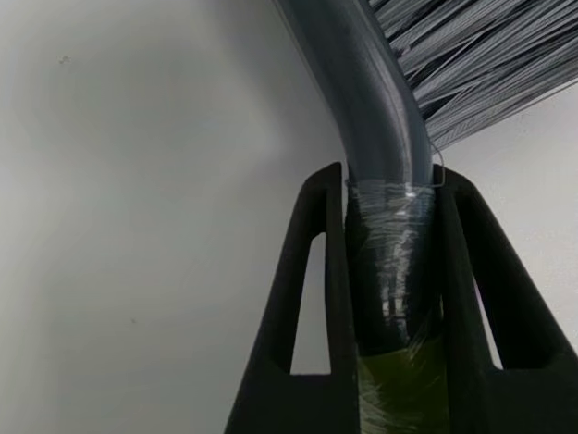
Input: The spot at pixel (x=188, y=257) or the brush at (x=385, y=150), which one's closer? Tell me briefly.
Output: Looks like the brush at (x=385, y=150).
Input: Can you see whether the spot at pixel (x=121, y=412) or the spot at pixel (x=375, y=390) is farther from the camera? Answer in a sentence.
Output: I'd go with the spot at pixel (x=121, y=412).
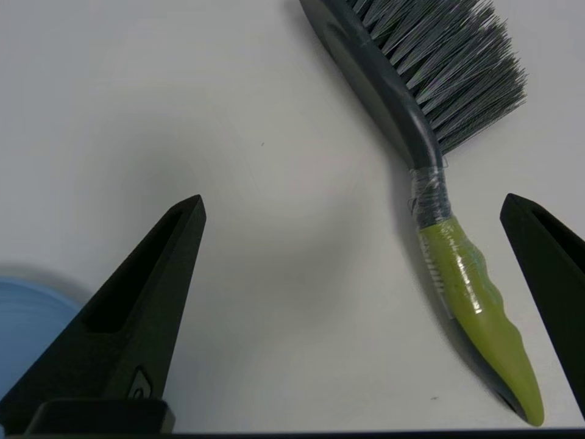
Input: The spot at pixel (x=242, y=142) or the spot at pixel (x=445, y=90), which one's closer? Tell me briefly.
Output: Looks like the spot at pixel (x=445, y=90).
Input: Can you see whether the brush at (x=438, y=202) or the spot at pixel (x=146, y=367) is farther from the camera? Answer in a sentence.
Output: I'd go with the brush at (x=438, y=202).
